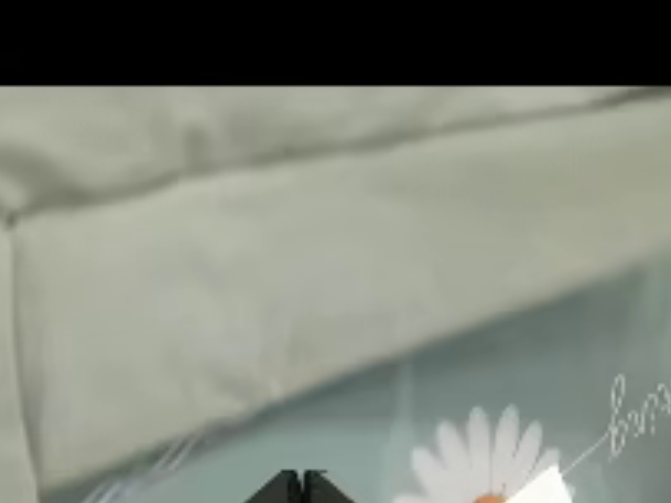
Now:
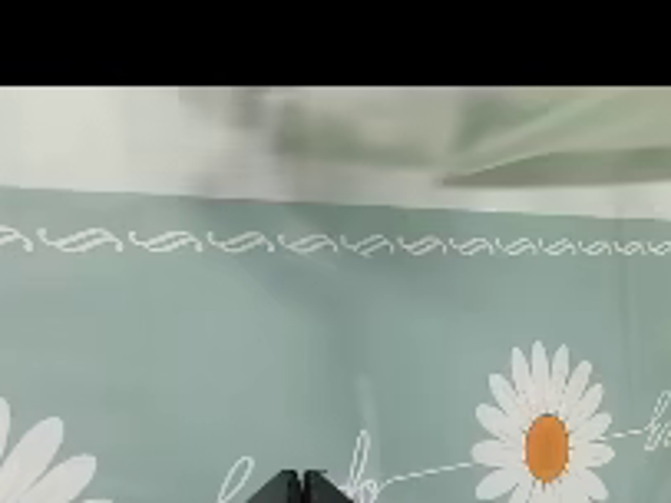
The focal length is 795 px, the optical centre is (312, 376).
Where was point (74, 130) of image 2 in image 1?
out of view
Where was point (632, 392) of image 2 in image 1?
[584, 410]
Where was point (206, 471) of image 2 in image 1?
out of view
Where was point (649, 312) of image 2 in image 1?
[578, 307]
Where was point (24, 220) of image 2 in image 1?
out of view
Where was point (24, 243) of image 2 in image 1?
out of view
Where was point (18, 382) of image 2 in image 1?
out of view
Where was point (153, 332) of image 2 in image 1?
out of view
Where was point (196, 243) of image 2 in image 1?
out of view
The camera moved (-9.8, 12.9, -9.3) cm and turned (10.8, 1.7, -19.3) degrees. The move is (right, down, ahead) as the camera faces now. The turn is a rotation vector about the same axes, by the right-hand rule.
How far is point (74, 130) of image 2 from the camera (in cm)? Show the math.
In image 1: out of view, so can't triangulate
Depth ≈ 30.2 cm
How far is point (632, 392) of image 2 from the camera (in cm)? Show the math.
In image 1: (584, 410)
Lens distortion: small
With the camera's turn undone = (584, 410) rotated by (-10.8, -1.7, 19.3) degrees = (515, 647)
Disparity in y = 647 - 392 = 255 px
Pixels from centre = 647 - 376 = 271 px
Depth = (focal length * move down - pixels from centre * move ahead) / disparity = (795 * 12.9 - 271 * (-9.3)) / 255 = (10255.5 - (-2520.3)) / 255 = 12775.8 / 255 = 50.1 cm
